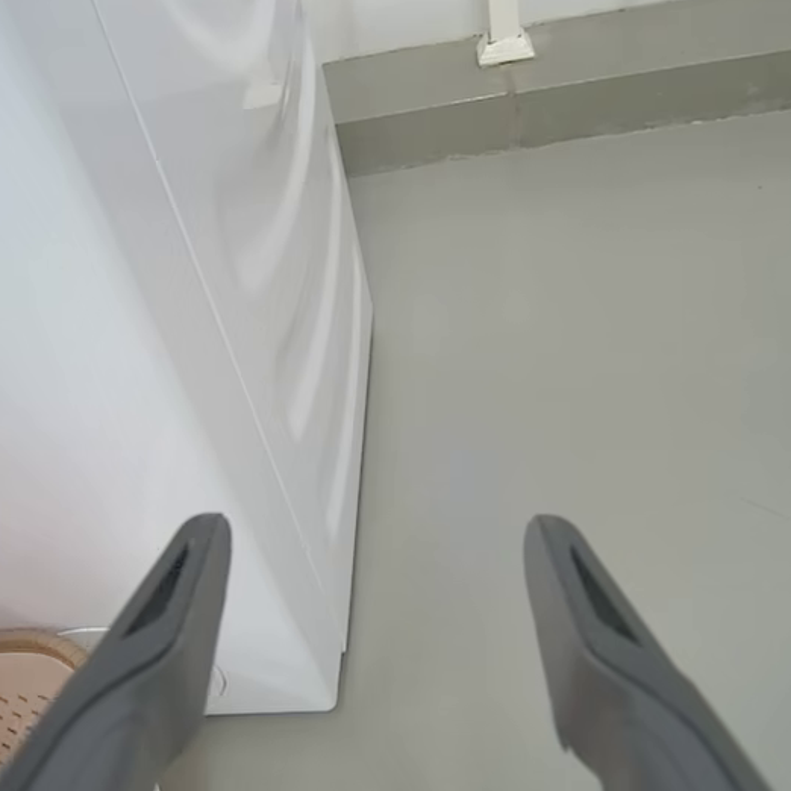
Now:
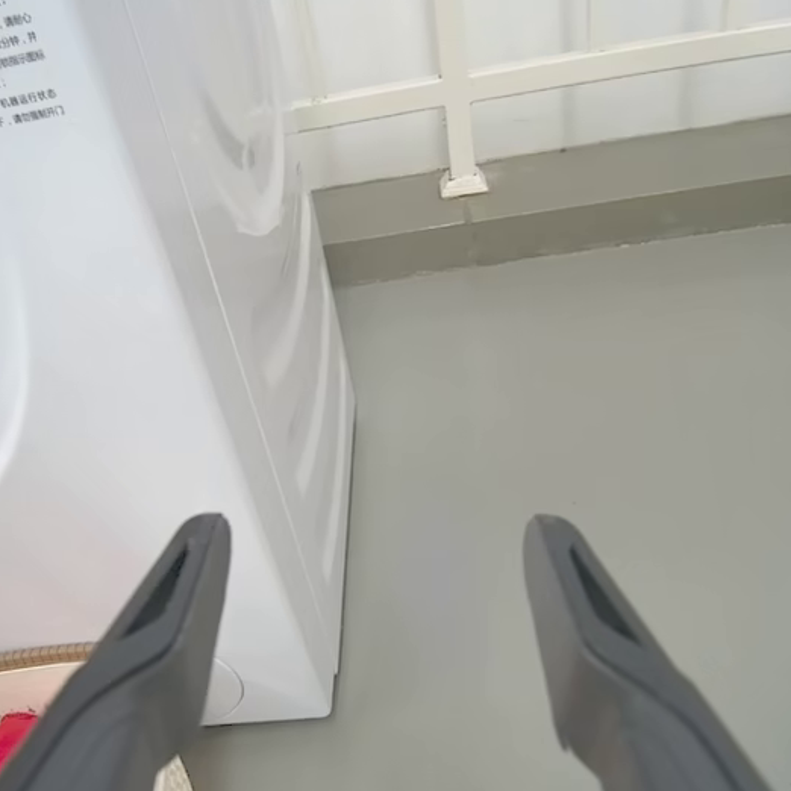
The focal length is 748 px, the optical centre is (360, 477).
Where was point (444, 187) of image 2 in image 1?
[482, 52]
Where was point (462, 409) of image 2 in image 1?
[498, 322]
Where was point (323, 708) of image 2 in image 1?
[325, 699]
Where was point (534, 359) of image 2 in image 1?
[584, 261]
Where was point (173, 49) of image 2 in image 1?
out of view
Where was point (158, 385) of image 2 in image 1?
[57, 292]
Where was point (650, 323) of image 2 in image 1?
[727, 217]
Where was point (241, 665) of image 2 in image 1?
[219, 656]
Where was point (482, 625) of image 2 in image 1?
[522, 594]
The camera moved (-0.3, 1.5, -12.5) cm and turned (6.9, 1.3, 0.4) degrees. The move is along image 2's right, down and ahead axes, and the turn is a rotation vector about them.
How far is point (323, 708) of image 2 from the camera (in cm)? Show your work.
In image 1: (325, 699)
Lens distortion: small
With the camera's turn undone = (325, 699) rotated by (-6.9, -1.3, -0.4) degrees = (308, 802)
Shift in y = 802 − 708 = 94 px
Pixels from centre = 802 − 477 = 325 px
Depth = (focal length × move down − pixels from centre × move ahead) ÷ shift = (748 × 1.5 − 325 × (-12.5)) ÷ 94 = (1122 − (-4062.5)) ÷ 94 = 5184.5 ÷ 94 = 55.2 cm
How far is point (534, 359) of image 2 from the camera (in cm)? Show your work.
In image 1: (584, 261)
Lens distortion: small
With the camera's turn undone = (584, 261) rotated by (-6.9, -1.3, -0.4) degrees = (559, 355)
Shift in x = 559 − 534 = 25 px
Pixels from centre = 559 − 360 = 199 px
Depth = (focal length × move right − pixels from centre × move ahead) ÷ shift = (748 × (-0.3) − 199 × (-12.5)) ÷ 25 = (-224.4 − (-2487.5)) ÷ 25 = 2263.1 ÷ 25 = 90.5 cm
